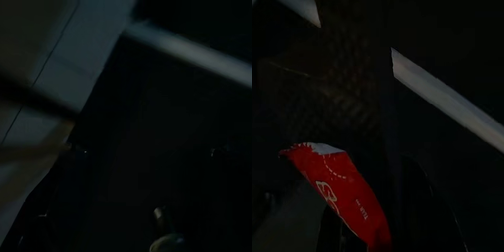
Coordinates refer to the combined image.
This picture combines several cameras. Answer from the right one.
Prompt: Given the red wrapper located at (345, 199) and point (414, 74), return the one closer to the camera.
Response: The red wrapper located at (345, 199).

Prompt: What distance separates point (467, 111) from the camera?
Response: 24.5 in.

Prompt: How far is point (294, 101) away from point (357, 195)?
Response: 2.6 in.

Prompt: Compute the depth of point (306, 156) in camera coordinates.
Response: 2.4 in.

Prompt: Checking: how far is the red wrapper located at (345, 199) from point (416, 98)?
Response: 22.7 in.

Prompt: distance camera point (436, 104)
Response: 24.4 in.

